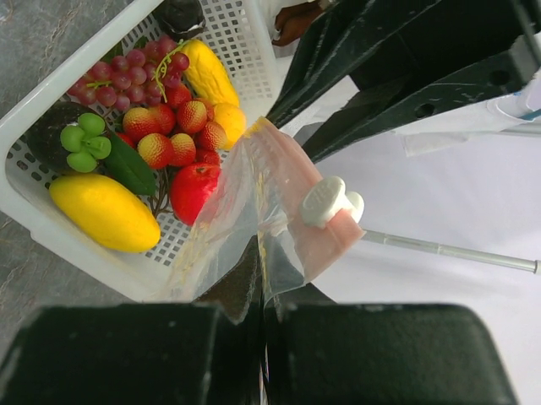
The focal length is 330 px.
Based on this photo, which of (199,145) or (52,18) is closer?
(52,18)

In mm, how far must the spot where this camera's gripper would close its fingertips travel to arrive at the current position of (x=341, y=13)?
133

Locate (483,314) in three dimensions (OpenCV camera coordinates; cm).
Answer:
(42.7, 22.2, 65.3)

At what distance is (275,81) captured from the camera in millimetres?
481

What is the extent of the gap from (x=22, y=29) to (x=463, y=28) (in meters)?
0.34

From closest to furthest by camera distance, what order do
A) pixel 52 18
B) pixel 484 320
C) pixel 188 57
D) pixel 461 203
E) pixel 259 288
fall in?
pixel 259 288, pixel 52 18, pixel 188 57, pixel 484 320, pixel 461 203

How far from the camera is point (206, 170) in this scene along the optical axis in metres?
0.39

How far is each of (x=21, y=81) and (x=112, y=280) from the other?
19.5cm

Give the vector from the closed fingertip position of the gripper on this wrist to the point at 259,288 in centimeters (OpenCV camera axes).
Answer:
(-0.1, 0.4, -5.4)

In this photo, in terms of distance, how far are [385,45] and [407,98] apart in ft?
0.12

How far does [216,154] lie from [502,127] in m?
0.51

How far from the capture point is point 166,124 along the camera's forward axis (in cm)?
39.1

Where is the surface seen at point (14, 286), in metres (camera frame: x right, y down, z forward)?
(-0.246, 0.081, 0.316)

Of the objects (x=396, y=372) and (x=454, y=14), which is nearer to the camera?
(x=396, y=372)

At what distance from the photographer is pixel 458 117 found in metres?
0.60

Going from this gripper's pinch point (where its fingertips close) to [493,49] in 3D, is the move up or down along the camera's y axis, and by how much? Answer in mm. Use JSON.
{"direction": "up", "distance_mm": 87}

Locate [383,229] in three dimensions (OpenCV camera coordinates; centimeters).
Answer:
(28.1, 6.6, 81.0)

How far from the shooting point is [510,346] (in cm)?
61.3

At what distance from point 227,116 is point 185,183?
0.417ft

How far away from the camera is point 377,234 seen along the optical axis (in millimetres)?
700

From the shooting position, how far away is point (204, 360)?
0.108ft

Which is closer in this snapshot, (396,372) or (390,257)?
(396,372)

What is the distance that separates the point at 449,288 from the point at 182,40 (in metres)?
0.68

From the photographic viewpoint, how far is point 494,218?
2.454 feet

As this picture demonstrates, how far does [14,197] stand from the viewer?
209 millimetres

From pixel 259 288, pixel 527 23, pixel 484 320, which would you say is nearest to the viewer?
pixel 259 288

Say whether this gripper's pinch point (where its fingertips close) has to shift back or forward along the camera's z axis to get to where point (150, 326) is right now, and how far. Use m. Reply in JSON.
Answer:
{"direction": "back", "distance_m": 0.116}
